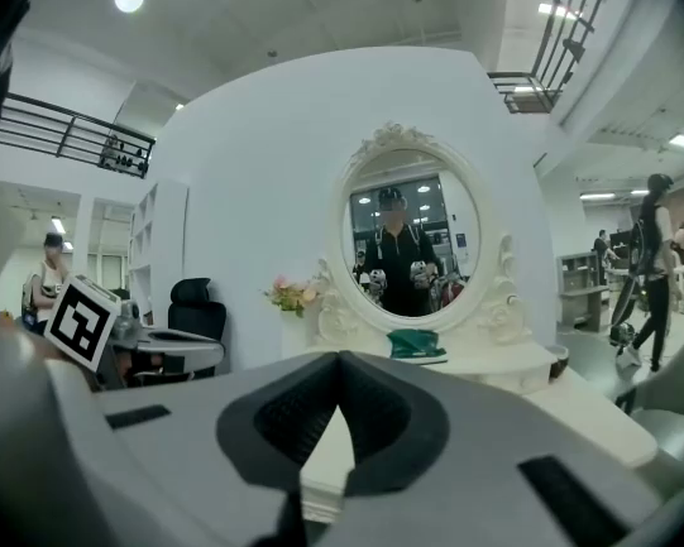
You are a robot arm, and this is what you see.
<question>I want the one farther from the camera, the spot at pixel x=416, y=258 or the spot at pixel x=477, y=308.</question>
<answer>The spot at pixel x=416, y=258 is the more distant one.</answer>
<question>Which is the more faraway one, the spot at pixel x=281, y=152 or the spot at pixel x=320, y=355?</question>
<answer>The spot at pixel x=281, y=152 is farther.</answer>
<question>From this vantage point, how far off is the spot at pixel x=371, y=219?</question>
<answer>Estimated at 25.5 inches.</answer>
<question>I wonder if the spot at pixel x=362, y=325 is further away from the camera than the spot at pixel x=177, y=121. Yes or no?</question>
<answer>No</answer>
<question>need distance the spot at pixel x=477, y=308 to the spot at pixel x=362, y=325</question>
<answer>Around 14.1 inches.</answer>
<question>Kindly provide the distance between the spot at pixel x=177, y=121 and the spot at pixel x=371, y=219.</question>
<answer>I get 124.5 inches.</answer>
